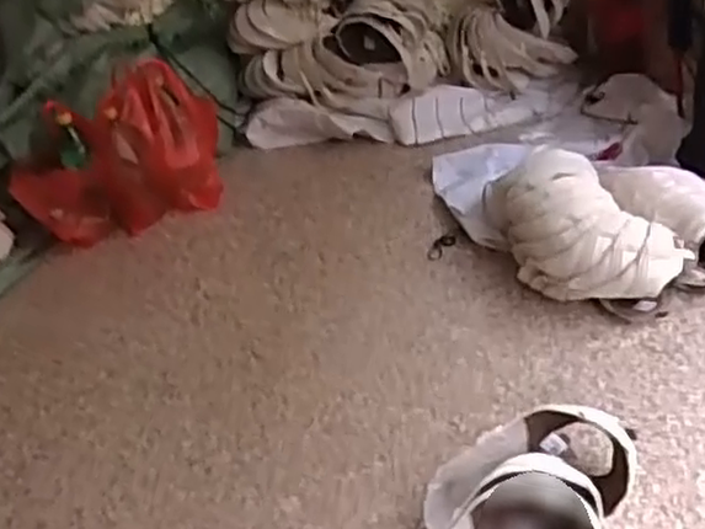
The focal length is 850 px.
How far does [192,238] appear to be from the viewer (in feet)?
5.37

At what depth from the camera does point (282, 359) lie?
4.241 feet

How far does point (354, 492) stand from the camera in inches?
41.51

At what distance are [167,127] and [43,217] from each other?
0.940 feet

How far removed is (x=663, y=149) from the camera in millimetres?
1518

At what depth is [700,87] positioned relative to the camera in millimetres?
1312

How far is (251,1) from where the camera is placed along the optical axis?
1.85 m

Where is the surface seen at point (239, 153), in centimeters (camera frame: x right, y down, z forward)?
(-24.2, -23.9, 183.1)

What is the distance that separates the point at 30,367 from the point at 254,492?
19.22 inches

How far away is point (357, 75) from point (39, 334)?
0.87 meters

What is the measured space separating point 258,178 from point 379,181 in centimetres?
25.5

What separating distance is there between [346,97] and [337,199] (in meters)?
0.37

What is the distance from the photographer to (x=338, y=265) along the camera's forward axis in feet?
4.83

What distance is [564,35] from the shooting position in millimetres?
1870

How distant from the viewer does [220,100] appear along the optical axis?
1.89 metres

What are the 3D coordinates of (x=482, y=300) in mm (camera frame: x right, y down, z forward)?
(203, 56, 1317)

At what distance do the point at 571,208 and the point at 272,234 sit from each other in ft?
1.99

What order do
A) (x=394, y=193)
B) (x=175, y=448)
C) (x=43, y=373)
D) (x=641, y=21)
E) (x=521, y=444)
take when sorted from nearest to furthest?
(x=521, y=444)
(x=175, y=448)
(x=43, y=373)
(x=394, y=193)
(x=641, y=21)

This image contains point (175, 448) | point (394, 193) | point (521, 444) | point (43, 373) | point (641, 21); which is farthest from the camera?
point (641, 21)

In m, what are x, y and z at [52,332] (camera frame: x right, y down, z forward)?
(-0.500, 0.114, 1.432)

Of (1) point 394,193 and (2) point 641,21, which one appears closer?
(1) point 394,193

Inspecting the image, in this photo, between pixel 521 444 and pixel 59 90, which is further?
pixel 59 90

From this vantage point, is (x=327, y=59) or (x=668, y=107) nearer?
(x=668, y=107)
